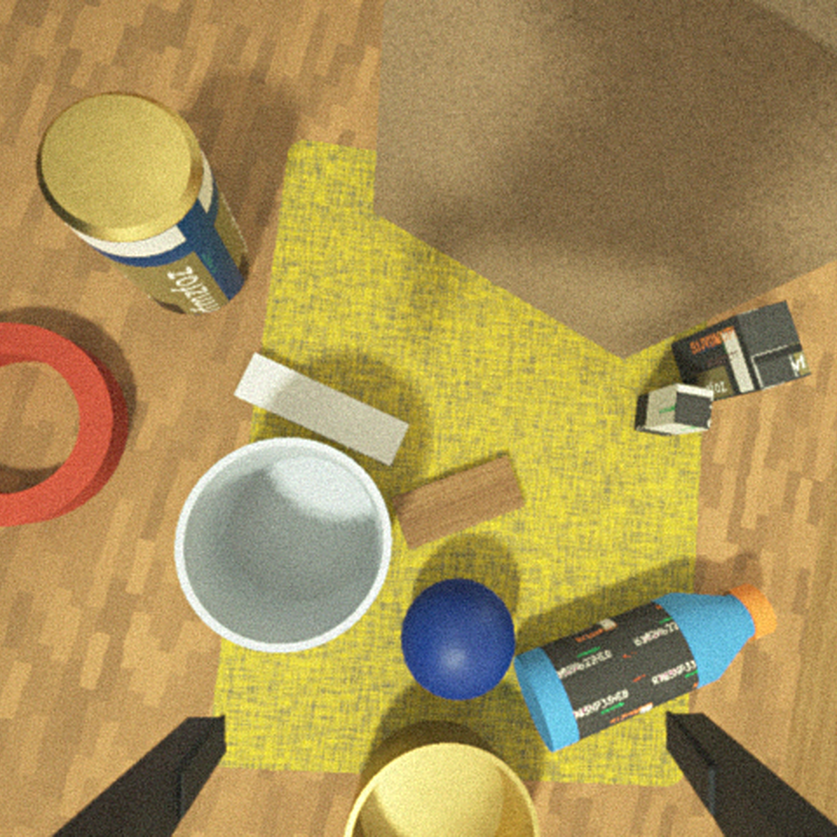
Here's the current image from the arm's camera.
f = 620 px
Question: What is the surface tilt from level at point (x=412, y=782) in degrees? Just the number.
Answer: 0

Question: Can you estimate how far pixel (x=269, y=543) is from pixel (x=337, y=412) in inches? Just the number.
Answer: 3.4

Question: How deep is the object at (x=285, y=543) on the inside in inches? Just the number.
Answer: 3.5

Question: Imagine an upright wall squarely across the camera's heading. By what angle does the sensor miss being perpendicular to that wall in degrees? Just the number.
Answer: 8

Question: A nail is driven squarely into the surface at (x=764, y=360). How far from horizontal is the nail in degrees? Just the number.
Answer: 89

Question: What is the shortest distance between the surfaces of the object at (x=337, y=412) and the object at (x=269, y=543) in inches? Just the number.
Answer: 0.4

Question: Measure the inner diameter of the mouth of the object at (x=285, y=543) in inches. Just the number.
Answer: 3.5

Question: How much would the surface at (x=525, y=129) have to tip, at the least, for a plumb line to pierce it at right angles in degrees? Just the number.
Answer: 90

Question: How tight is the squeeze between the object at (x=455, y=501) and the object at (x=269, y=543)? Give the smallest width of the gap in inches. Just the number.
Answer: 0.4

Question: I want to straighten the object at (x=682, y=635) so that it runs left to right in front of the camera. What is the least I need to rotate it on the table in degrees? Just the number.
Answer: 19

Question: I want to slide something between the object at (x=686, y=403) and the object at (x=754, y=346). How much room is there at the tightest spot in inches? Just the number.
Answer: 0.5

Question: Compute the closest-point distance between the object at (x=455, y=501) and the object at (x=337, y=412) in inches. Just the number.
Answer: 0.7

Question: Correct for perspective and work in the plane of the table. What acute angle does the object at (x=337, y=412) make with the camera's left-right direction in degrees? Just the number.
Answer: 24

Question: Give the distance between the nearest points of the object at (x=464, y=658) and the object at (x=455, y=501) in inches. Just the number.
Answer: 1.0

